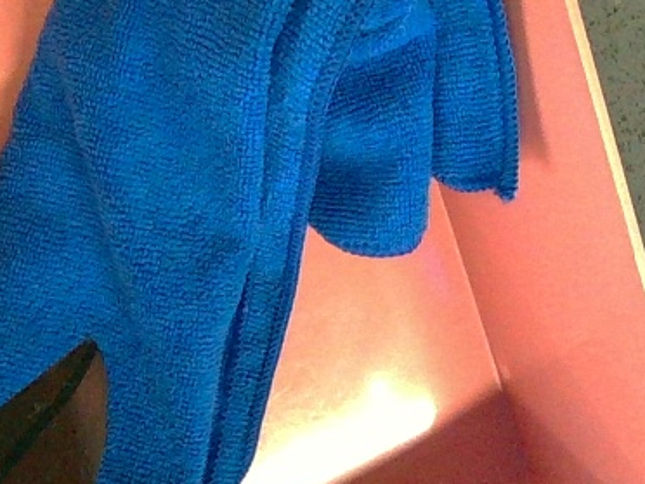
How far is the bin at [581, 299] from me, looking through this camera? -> Approx. 23.2 cm
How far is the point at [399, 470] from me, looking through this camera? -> Approx. 30.1 cm
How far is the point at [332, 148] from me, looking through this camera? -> Approx. 22.6 cm
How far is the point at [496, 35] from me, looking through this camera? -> Approx. 20.7 cm
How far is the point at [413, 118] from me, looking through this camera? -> Approx. 22.2 cm
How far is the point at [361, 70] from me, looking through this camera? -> Approx. 21.6 cm
